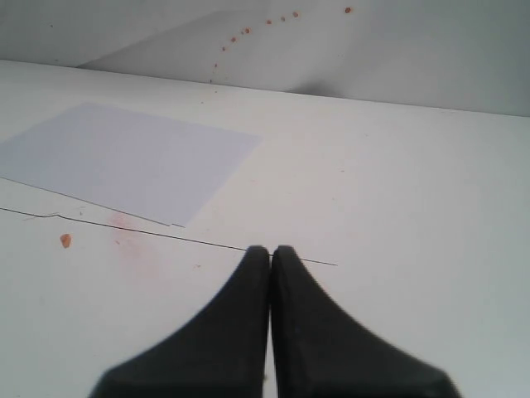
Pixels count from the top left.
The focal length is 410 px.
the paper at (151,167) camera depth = 49.4 cm.
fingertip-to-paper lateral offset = Left: 13.3 cm.
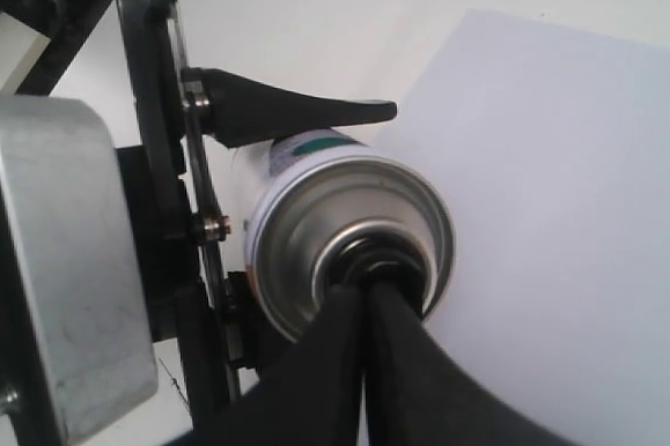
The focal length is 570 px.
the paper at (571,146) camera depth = 23.1 cm.
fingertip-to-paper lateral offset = Right: 8.7 cm.
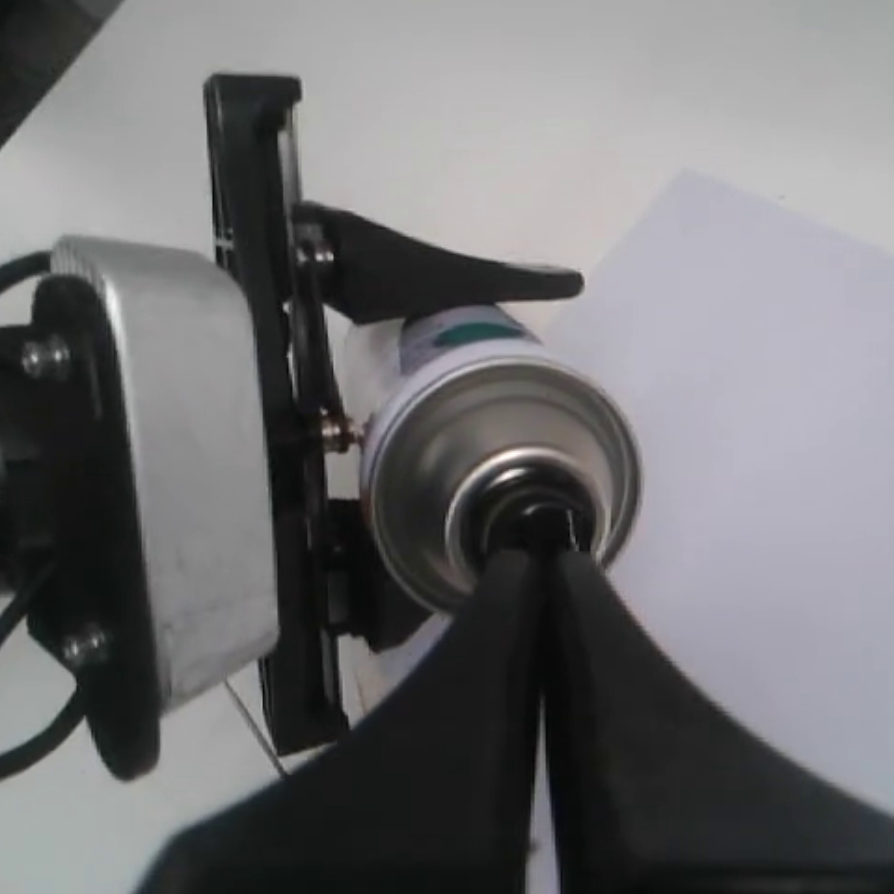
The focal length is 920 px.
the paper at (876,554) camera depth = 24.8 cm.
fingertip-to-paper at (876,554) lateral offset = Right: 9.3 cm.
